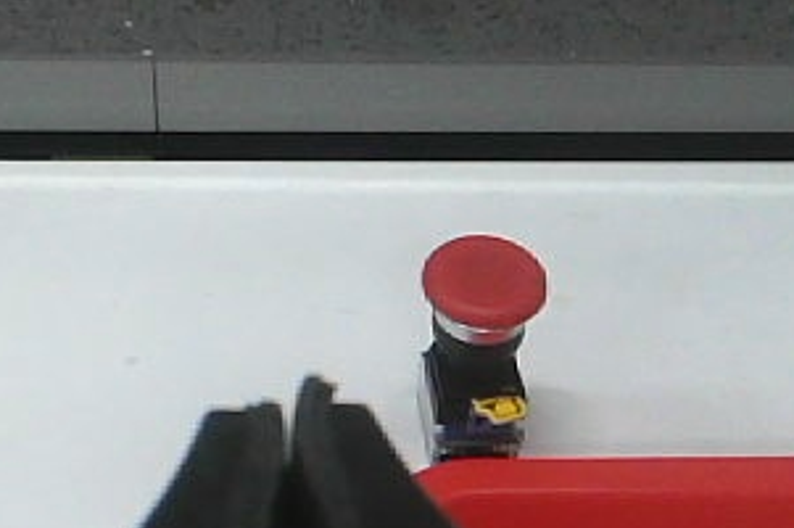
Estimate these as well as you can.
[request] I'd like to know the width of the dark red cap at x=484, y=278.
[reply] Approx. 1.4 inches
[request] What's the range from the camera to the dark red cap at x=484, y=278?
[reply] Approx. 15.6 inches
